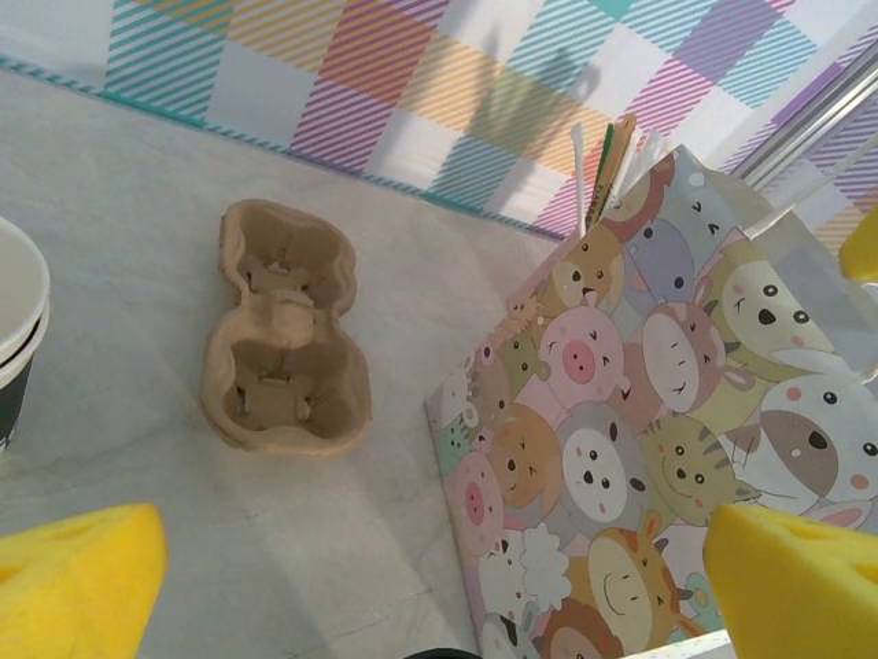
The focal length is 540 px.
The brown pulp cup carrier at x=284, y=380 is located 30.8 centimetres from the end effector's fingertips.
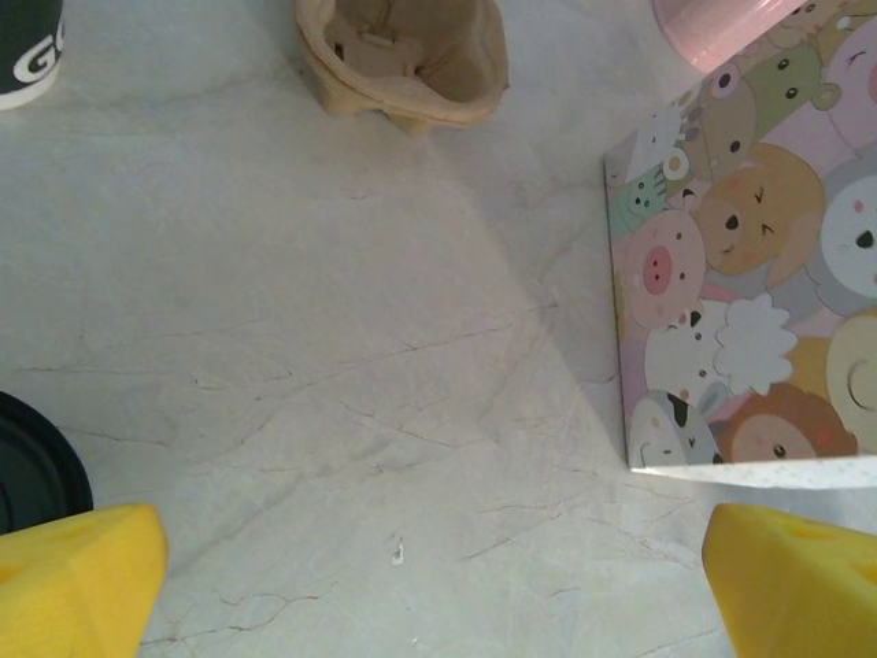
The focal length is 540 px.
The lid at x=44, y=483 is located 13.8 centimetres from the end effector's fingertips.
